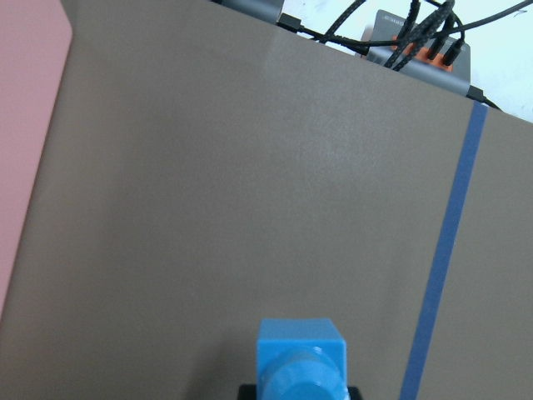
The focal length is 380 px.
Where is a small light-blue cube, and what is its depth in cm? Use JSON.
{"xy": [300, 350], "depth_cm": 13.3}
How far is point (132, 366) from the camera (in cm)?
20.0
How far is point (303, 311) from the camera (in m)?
0.215
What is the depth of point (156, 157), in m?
0.218
